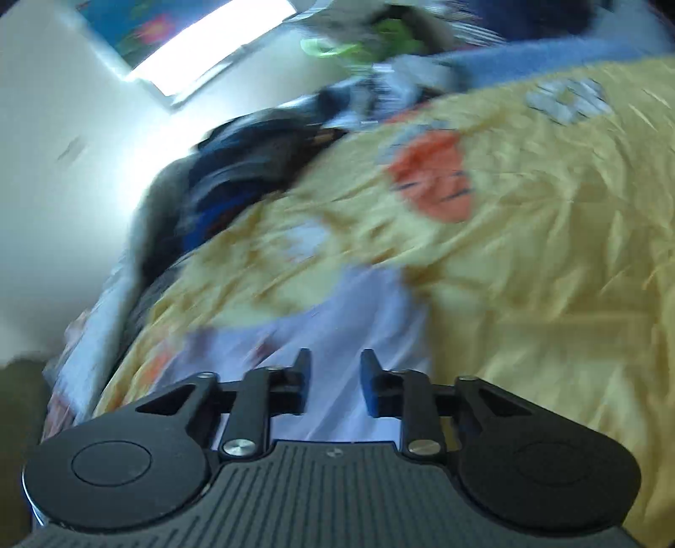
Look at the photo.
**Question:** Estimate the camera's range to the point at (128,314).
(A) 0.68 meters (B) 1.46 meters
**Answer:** A

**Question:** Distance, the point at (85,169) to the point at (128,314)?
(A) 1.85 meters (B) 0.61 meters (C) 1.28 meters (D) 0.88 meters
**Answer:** C

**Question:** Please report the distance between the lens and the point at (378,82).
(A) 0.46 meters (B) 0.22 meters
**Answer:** A

